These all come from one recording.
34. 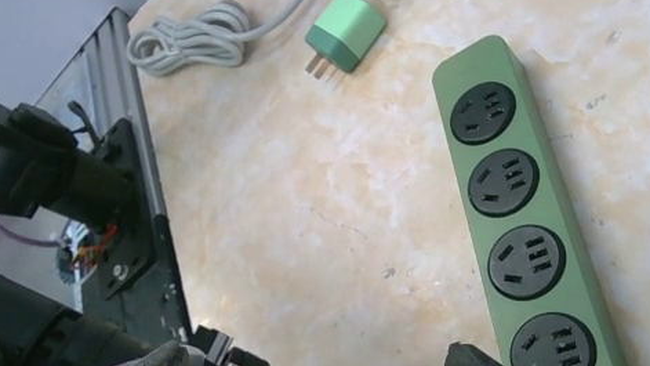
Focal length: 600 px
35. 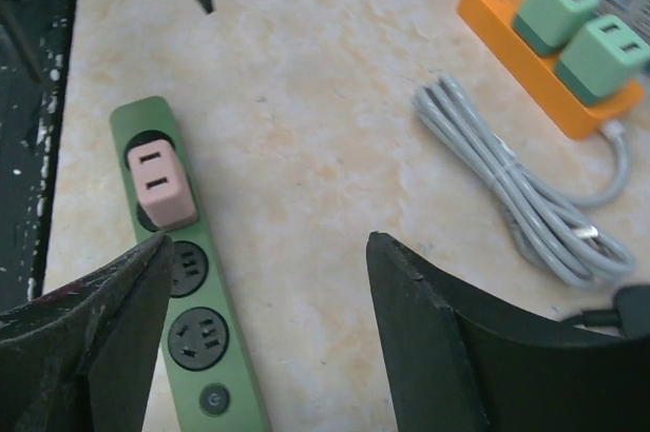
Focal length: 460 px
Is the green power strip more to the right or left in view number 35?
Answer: left
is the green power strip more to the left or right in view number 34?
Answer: right
